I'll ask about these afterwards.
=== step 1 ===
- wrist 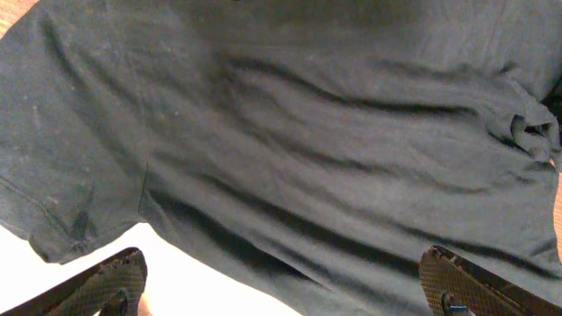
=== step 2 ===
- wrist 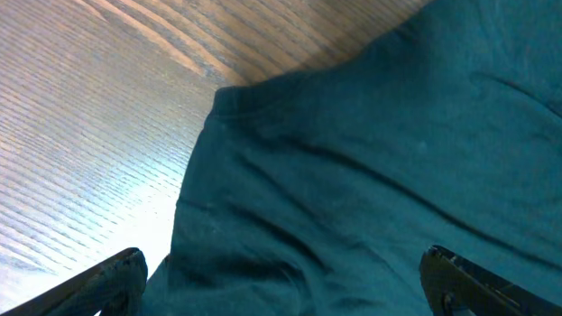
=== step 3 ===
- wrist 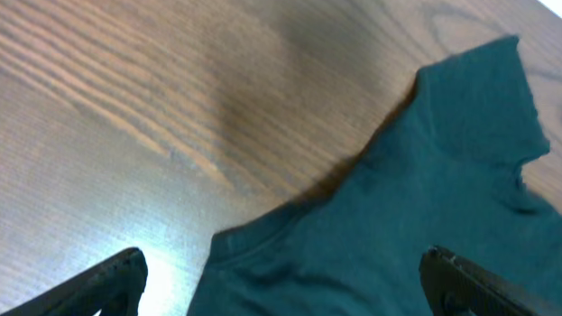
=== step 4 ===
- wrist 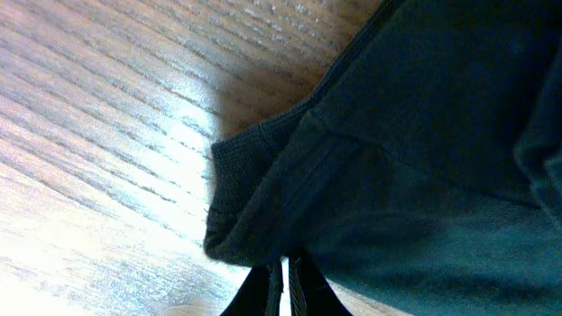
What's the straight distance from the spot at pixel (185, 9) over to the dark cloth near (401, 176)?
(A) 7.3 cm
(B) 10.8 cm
(A) 7.3 cm
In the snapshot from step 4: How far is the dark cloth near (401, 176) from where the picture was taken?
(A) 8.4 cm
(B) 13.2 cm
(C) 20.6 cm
(A) 8.4 cm
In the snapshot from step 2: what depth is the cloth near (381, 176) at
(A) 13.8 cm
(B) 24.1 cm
(B) 24.1 cm
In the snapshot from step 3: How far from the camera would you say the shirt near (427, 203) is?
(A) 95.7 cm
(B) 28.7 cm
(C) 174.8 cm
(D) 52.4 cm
(B) 28.7 cm
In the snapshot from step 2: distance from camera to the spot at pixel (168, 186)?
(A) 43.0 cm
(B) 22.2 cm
(B) 22.2 cm
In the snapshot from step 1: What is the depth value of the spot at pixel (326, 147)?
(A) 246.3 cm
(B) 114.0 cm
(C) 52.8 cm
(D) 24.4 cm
(D) 24.4 cm
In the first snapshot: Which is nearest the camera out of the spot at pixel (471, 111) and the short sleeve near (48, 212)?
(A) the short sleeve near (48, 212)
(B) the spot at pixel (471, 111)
(A) the short sleeve near (48, 212)
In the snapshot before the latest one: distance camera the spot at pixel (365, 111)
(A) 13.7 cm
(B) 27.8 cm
(B) 27.8 cm
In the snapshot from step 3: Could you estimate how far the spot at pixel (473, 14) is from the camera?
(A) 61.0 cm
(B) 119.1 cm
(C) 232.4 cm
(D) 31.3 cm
(D) 31.3 cm
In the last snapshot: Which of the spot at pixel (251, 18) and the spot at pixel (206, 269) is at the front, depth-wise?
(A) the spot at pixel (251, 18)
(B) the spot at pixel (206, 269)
(A) the spot at pixel (251, 18)
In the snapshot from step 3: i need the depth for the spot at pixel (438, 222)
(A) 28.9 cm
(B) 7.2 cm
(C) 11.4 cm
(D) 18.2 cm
(A) 28.9 cm
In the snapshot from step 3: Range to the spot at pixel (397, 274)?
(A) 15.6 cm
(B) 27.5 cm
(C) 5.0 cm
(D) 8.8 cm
(B) 27.5 cm
